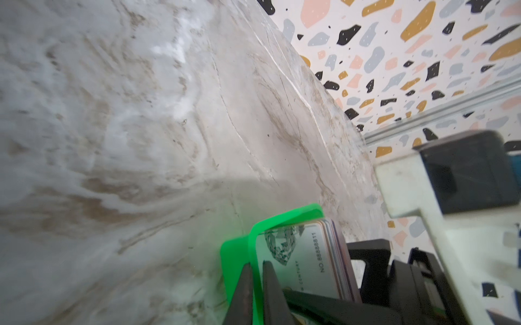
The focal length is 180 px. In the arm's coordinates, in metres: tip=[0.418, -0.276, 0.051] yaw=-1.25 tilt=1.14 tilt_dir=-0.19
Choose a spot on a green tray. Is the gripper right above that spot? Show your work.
Green tray: at (234, 262)
Going straight down, the gripper lands at: (224, 270)
Gap right in the picture ≈ 0.001 m
Gap up in the picture ≈ 0.005 m
Picture right, in the arm's axes = (cos(yaw), sin(yaw)) = (cos(-1.25), sin(-1.25)) = (0.315, -0.949)
Picture up, in the arm's axes = (-sin(yaw), cos(yaw)) = (0.949, 0.315)
Move = gap right × picture right + gap up × picture up = 0.001 × (0.315, -0.949) + 0.005 × (0.949, 0.315) = (0.005, 0.001) m
Goal = tip + move = (0.418, -0.276) + (0.005, 0.001) = (0.423, -0.275) m
Length of the move = √(0.005² + 0.001²) = 0.005 m
Lined up (within 0.02 m)? 0.005 < 0.02, so yes
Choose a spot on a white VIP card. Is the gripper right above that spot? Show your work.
White VIP card: at (295, 247)
Going straight down, the gripper lands at: (224, 270)
Gap right in the picture ≈ 0.022 m
Gap up in the picture ≈ 0.012 m
Picture right, in the arm's axes = (cos(yaw), sin(yaw)) = (cos(-1.25), sin(-1.25)) = (0.315, -0.949)
Picture up, in the arm's axes = (-sin(yaw), cos(yaw)) = (0.949, 0.315)
Move = gap right × picture right + gap up × picture up = 0.022 × (0.315, -0.949) + 0.012 × (0.949, 0.315) = (0.018, -0.017) m
Goal = tip + move = (0.418, -0.276) + (0.018, -0.017) = (0.436, -0.293) m
Length of the move = √(0.018² + (-0.017)²) = 0.025 m
Lined up (within 0.02 m)? 0.025 ≥ 0.02, so no
